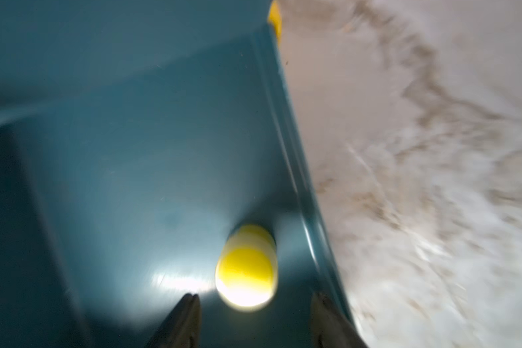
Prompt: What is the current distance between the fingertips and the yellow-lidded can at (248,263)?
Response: 2.4 cm

